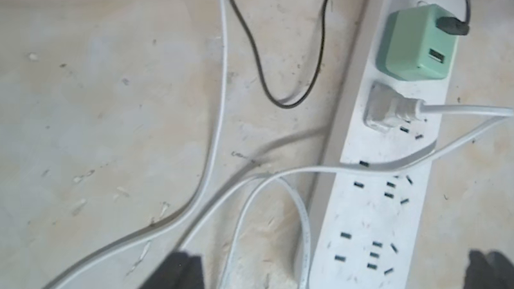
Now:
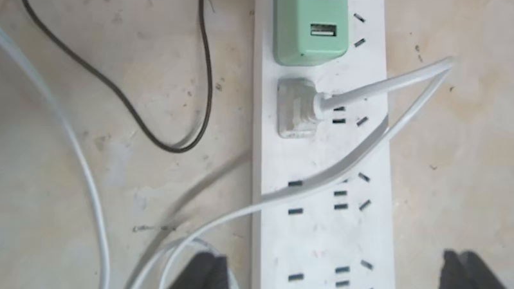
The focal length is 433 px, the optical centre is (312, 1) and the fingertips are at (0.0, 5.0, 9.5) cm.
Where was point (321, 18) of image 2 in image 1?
[437, 47]
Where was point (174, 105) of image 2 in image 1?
[285, 70]
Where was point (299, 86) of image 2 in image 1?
[390, 91]
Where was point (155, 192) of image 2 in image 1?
[254, 131]
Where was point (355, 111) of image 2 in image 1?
[416, 127]
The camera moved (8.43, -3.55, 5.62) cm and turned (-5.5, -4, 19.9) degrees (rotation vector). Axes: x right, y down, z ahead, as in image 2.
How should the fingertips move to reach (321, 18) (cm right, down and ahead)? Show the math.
Same point in image 1: (437, 47)
Lens distortion: small
With the camera's turn undone = (437, 47) rotated by (5.5, 4, -19.9) degrees = (471, -45)
Shift in x = 471 - 321 = 150 px
Pixels from centre = 471 - 312 = 159 px
Depth = (focal length * move right - pixels from centre * move ahead) / shift = (433 * 8.43 - 159 * 5.62) / 150 = (3650.19 - 893.58) / 150 = 2756.61 / 150 = 18.4 cm
Right of the camera = (x - centre x) * depth / focal length = (321 - 312) * 18.4 / 433 = 0.4 cm
Down from the camera = (y - centre y) * depth / focal length = (18 - 1) * 18.4 / 433 = 0.7 cm
From the fingertips = (right, down, depth) - fingertips = (0.4, 0.7, 18.4) - (0.0, 5.0, 9.5) = (0.4, -4.3, 8.9) cm
Between the fingers? no
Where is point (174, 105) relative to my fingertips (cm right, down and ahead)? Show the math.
Same point in image 1: (285, 70)
Lens distortion: small
With the camera's turn undone = (285, 70) rotated by (5.5, 4, -19.9) degrees = (333, 29)
Shift in x = 333 - 174 = 159 px
Pixels from centre = 333 - 312 = 21 px
Depth = (focal length * move right - pixels from centre * move ahead) / shift = (433 * 8.43 - 21 * 5.62) / 159 = (3650.19 - 118.02) / 159 = 3532.17 / 159 = 22.2 cm
Right of the camera ~ -7.1 cm
Down from the camera ~ 5.0 cm
From the fingertips = (right, down, depth) - fingertips = (-7.1, 5.0, 22.2) - (0.0, 5.0, 9.5) = (-7.1, 0.0, 12.7) cm
Between the fingers? no
